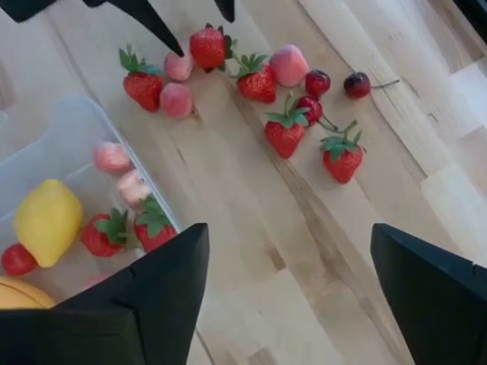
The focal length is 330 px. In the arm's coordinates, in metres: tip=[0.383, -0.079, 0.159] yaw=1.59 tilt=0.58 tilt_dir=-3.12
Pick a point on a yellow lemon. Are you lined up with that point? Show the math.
Yellow lemon: pixel (48, 222)
Where the gripper would land: (282, 248)
Error right in the image ≈ -0.168 m
Error up in the image ≈ 0.016 m
Image right, in the arm's axes = (cos(yaw), sin(yaw)) = (cos(1.59), sin(1.59)) = (-0.019, 1.000)
Image up, in the arm's axes = (-sin(yaw), cos(yaw)) = (-1.000, -0.019)
Move = error right × image right + error up × image up = -0.168 × (-0.019, 1.000) + 0.016 × (-1.000, -0.019) = (-0.013, -0.168) m
Target = tip + move = (0.383, -0.079) + (-0.013, -0.168) = (0.370, -0.247) m
Distance to move = √((-0.013)² + (-0.168)²) = 0.169 m
Lined up (within 0.02 m)? 0.169 ≥ 0.02, so no
